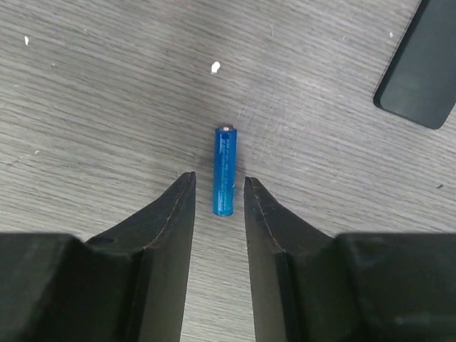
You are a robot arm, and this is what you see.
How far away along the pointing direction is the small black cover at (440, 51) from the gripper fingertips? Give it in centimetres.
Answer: I'd say 4.4cm.
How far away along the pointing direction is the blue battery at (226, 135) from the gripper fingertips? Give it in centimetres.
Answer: I'd say 1.6cm.
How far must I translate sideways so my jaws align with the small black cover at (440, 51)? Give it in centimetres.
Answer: 10.1cm to the right to line up with the small black cover at (440, 51).
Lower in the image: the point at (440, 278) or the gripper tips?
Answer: The point at (440, 278) is lower in the image.
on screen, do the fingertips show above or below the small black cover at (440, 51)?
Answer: The fingertips appear below the small black cover at (440, 51) in the frame.
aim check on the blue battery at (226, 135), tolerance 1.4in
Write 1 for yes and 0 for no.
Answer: 1
